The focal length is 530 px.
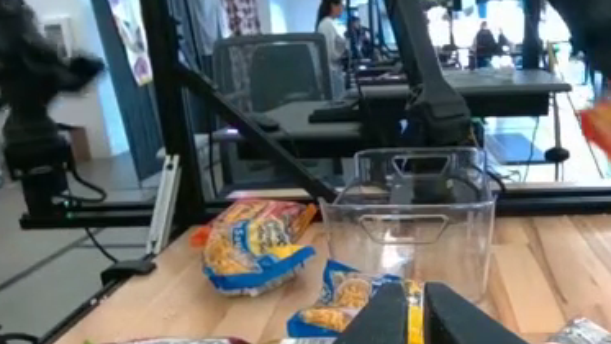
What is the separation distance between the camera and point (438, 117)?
0.695 m

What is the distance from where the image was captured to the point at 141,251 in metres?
0.784

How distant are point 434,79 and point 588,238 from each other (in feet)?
0.950

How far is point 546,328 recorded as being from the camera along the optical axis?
17.35 inches

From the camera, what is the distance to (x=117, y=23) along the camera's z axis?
13.883 ft

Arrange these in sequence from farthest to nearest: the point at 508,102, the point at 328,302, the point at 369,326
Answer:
the point at 508,102, the point at 328,302, the point at 369,326

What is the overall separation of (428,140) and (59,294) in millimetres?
2620

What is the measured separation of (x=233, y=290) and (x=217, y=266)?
0.032 m

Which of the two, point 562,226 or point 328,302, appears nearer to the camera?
point 328,302

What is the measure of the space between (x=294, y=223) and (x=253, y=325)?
0.540 ft

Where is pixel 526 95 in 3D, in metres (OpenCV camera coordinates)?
(0.450, -0.155, 1.045)

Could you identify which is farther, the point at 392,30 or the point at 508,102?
the point at 508,102

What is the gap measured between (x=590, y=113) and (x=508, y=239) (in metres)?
0.204

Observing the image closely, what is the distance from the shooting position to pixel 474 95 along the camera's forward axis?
1067 millimetres

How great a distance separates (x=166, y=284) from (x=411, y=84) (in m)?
0.405

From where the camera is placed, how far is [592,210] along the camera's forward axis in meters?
0.719

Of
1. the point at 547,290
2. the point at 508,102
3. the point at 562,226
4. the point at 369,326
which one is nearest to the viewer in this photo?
the point at 369,326

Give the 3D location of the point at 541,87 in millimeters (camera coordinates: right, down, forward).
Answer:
(475, -170, 1032)

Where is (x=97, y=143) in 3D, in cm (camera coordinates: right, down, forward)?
(-166.1, -22.0, 455.9)

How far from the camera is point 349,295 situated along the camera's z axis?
1.432 ft

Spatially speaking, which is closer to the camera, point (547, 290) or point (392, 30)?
point (547, 290)

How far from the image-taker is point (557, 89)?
1021mm

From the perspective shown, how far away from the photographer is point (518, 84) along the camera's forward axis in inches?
41.33
